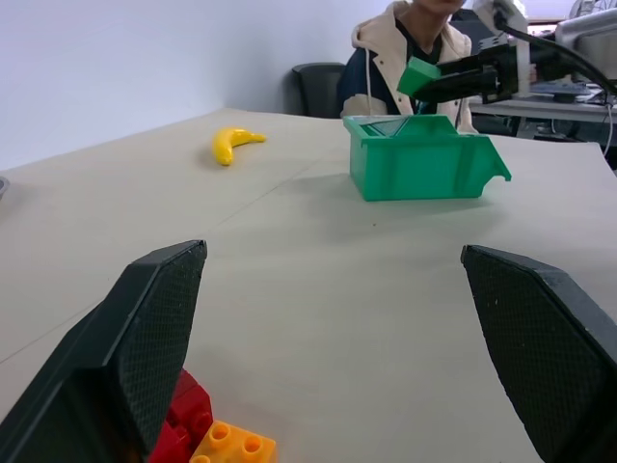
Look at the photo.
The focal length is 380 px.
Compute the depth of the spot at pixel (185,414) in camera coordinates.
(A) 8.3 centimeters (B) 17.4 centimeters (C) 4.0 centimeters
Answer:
(B) 17.4 centimeters
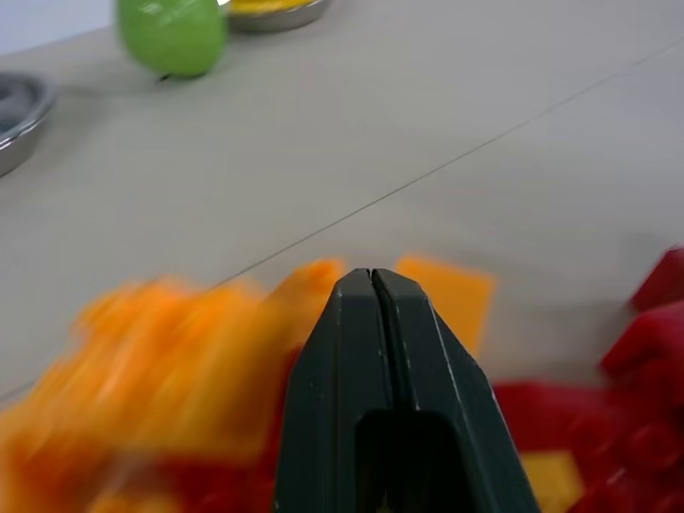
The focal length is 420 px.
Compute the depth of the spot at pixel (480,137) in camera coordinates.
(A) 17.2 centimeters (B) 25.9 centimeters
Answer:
(B) 25.9 centimeters
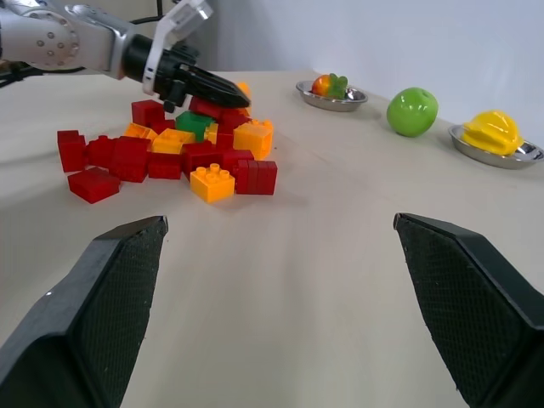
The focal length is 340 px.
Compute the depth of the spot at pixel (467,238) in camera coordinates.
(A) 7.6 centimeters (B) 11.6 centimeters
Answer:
(A) 7.6 centimeters
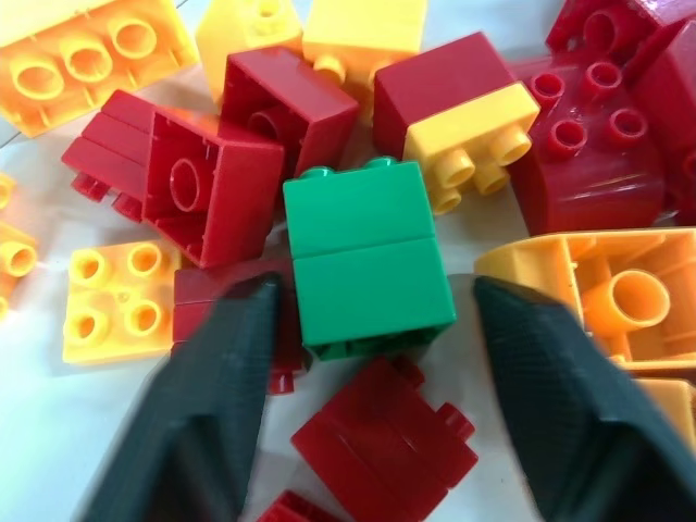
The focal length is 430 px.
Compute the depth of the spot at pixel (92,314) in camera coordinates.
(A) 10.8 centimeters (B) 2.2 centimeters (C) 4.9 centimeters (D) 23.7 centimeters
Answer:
(A) 10.8 centimeters
